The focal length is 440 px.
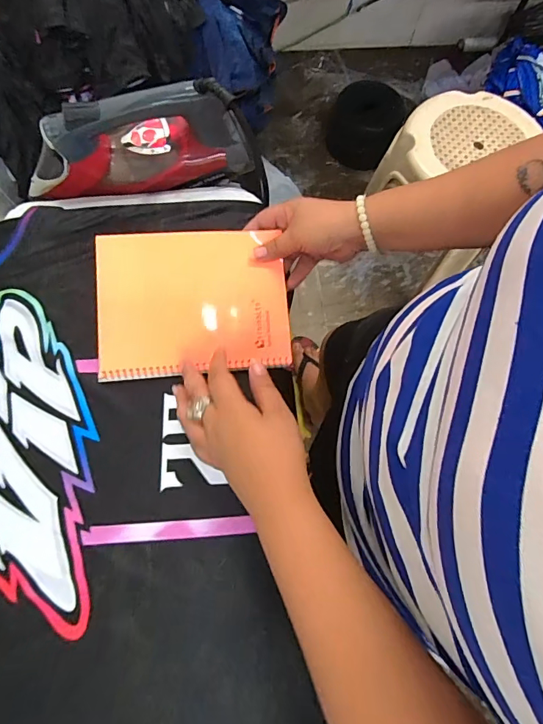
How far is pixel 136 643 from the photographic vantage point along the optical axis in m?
0.404

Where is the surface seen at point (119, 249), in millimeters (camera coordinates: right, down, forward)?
(-160, -126, 448)

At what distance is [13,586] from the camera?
1.375 feet

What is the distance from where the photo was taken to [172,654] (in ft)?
1.328

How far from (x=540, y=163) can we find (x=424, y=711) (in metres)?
0.379

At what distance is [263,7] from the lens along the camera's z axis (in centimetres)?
80.6

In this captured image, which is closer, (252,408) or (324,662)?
(324,662)

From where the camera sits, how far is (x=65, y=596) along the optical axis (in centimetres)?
41.9

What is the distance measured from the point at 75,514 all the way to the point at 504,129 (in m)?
1.036

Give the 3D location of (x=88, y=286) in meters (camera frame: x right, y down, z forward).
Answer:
(-0.208, -0.094, 0.489)

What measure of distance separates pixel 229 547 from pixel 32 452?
0.695 feet

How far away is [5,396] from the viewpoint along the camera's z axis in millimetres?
457

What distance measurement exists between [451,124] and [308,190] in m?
0.601

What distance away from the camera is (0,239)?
51.7 cm

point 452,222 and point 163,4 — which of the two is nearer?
point 452,222

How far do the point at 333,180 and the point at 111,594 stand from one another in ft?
4.329

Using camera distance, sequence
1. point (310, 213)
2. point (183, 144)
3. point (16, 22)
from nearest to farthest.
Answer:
1. point (310, 213)
2. point (183, 144)
3. point (16, 22)

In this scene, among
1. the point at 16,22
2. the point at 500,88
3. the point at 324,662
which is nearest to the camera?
the point at 324,662

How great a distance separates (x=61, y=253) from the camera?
0.488 m

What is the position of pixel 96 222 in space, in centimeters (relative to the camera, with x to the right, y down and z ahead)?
(-20.6, -17.1, 49.5)

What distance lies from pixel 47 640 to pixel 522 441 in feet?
1.369

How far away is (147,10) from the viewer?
2.083 feet

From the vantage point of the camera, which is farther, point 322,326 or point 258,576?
point 322,326
